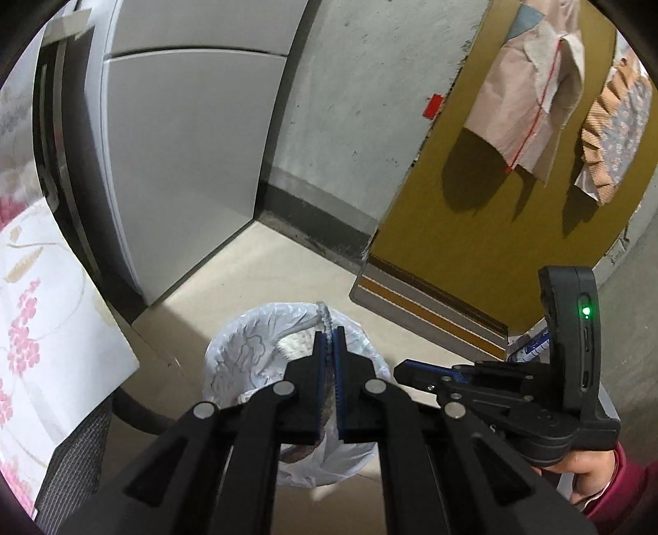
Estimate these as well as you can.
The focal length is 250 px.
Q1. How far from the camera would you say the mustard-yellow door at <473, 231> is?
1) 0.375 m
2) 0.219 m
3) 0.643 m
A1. 3

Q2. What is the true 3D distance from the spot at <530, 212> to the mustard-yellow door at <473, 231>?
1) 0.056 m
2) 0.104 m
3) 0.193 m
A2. 3

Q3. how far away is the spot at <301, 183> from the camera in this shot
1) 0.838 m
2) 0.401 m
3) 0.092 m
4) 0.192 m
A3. 1

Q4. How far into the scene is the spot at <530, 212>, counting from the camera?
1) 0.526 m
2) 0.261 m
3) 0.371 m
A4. 1

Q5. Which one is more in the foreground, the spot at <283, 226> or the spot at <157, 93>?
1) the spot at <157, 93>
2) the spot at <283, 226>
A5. 1

